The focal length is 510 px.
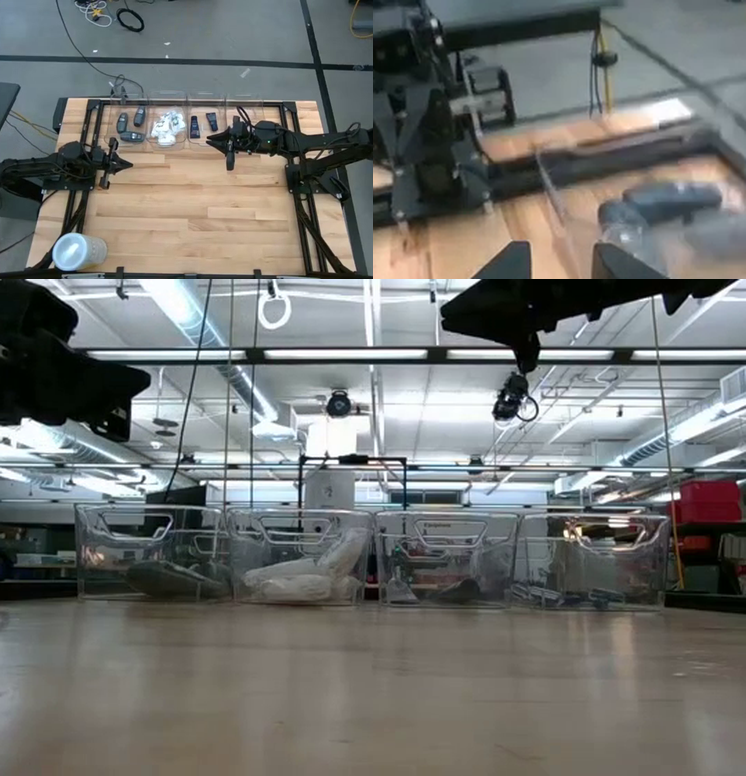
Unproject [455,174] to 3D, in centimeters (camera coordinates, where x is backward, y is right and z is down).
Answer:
(-62.5, -12.9, 4.3)

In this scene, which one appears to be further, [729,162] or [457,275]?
[729,162]

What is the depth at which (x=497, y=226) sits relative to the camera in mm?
602

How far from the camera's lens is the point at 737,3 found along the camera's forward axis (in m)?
4.605

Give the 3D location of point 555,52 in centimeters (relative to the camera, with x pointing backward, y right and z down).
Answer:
(-392.6, -3.9, -65.0)

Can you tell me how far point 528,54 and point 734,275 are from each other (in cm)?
357.3

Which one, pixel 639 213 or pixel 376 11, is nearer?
pixel 376 11

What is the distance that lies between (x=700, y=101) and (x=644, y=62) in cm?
76.5

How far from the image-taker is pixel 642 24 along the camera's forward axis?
4.367 meters

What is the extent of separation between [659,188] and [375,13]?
33.8 centimetres

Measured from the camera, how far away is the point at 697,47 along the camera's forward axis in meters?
3.720

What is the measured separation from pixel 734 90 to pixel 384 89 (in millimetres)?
2859

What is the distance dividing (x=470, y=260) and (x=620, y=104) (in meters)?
2.540

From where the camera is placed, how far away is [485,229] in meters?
0.600

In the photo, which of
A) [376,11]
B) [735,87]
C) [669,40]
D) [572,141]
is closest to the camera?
[376,11]

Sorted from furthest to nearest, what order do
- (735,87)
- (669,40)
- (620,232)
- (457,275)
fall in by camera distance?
(669,40)
(735,87)
(457,275)
(620,232)

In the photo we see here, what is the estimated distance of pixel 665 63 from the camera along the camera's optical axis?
3537mm

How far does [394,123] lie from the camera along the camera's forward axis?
15.68 inches

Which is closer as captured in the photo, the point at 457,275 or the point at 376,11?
the point at 376,11

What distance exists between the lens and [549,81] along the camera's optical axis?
134.24 inches

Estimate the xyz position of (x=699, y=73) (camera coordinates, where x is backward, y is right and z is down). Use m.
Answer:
(-3.333, 0.874, -0.413)

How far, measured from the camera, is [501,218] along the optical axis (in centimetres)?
61.7

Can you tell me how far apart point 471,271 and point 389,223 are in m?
0.150
